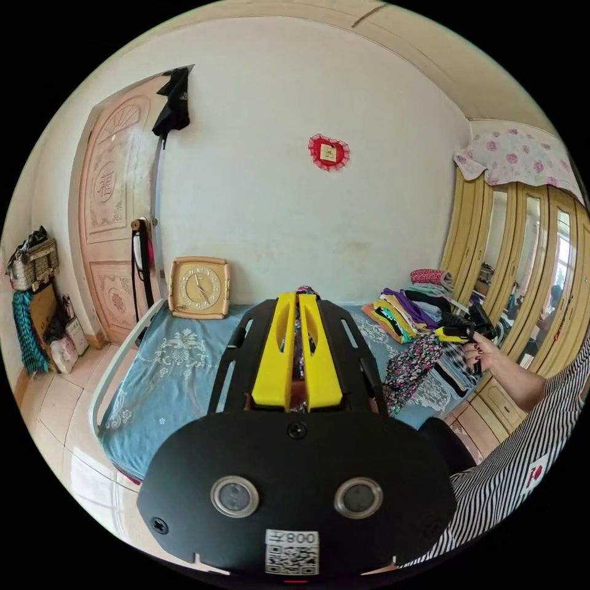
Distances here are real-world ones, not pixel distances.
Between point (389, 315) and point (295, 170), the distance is 46.2 in.
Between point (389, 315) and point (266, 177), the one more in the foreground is point (266, 177).
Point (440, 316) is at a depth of 46.6 in.
